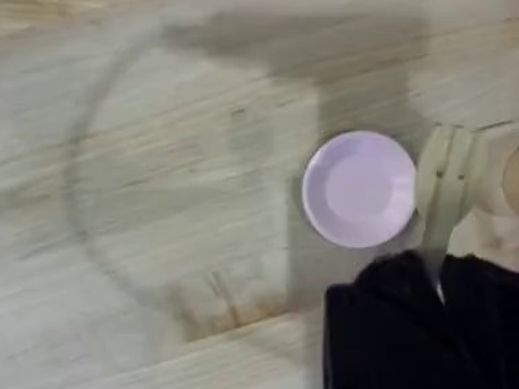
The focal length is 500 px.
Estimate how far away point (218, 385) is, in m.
0.368
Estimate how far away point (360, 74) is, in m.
0.332
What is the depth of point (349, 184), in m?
0.342
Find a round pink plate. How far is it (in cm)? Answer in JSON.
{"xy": [359, 187], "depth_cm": 34.3}
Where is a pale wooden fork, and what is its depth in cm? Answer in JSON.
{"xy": [445, 184], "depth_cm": 19.4}
